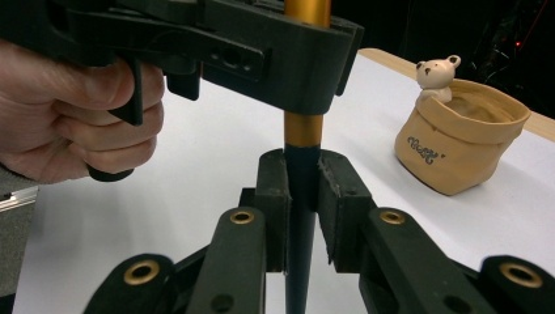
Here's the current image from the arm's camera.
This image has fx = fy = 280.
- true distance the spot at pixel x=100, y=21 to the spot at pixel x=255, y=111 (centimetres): 28.7
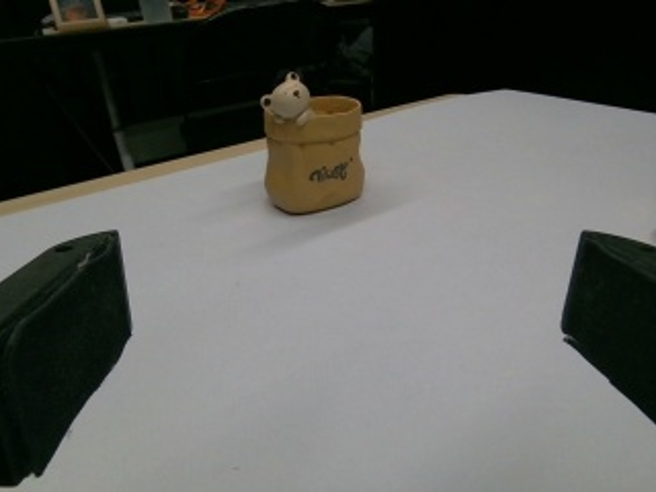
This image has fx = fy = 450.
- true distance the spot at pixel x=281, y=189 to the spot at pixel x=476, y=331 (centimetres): 18.6
